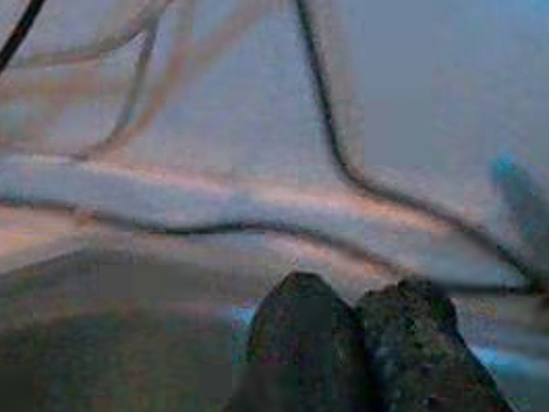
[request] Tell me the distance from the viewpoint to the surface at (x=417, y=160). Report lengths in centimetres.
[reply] 47 centimetres
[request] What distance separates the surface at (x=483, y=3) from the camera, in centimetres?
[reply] 44 centimetres
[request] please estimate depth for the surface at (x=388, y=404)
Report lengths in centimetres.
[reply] 7 centimetres
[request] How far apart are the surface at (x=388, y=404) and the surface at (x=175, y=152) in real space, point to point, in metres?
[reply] 0.46 metres
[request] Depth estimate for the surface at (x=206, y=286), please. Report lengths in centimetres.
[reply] 42 centimetres
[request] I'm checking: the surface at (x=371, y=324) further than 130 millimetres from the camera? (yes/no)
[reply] no
